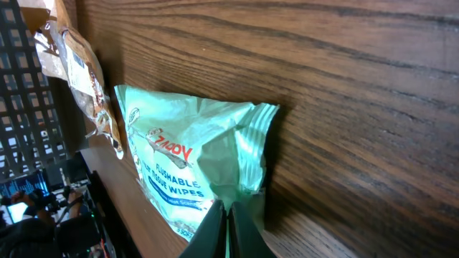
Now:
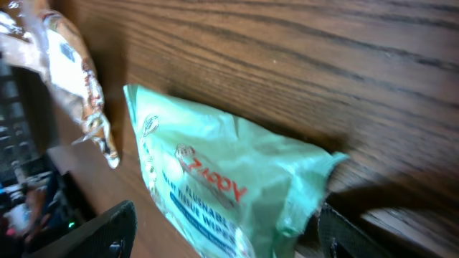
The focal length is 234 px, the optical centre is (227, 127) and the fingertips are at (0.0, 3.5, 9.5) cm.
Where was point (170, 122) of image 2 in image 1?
[147, 112]
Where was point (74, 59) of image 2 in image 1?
[83, 65]
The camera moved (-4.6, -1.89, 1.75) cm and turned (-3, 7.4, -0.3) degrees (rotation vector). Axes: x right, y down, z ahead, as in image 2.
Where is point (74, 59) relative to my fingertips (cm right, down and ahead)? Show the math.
Same point in image 1: (83, 65)
Lens distortion: small
Without the rotation = (83, 65) rotated by (3, -7.4, 0.3) degrees = (35, 44)
Disparity in x = 35 − 74 = -39 px
Pixels from centre = 35 − 227 = -192 px
Depth = (focal length × move right − pixels from centre × move ahead) / disparity = (234 × (-4.6) − (-192) × 1.75) / (-39) = (-1076.4 − (-336)) / (-39) = -740.4 / (-39) = 19.0 cm
Right of the camera ≈ -12.5 cm
Down from the camera ≈ -5.7 cm
From the fingertips = (right, down, depth) − fingertips = (-12.5, -5.7, 19.0) − (0.0, 3.5, 9.5) = (-12.5, -9.2, 9.5) cm
Between the fingers? no
